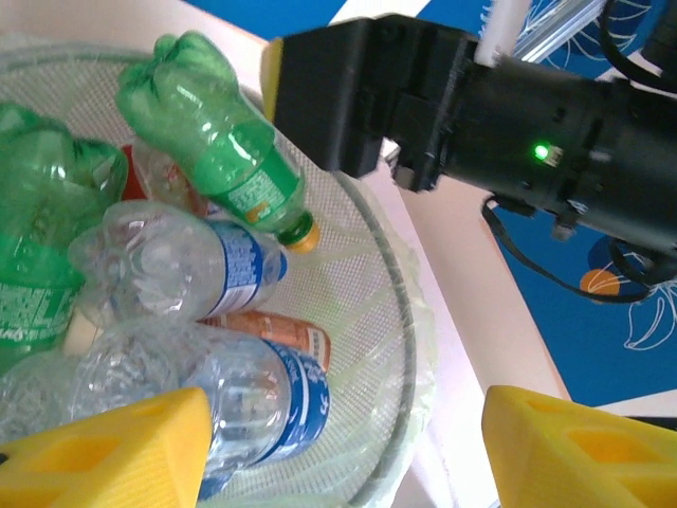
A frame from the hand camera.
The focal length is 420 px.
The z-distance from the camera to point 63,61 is 20.1 cm.
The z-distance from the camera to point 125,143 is 27.1 cm.
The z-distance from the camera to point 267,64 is 17.6 cm.
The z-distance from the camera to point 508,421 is 8.0 cm.
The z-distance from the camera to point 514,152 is 16.1 cm.
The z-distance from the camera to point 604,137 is 14.8 cm.
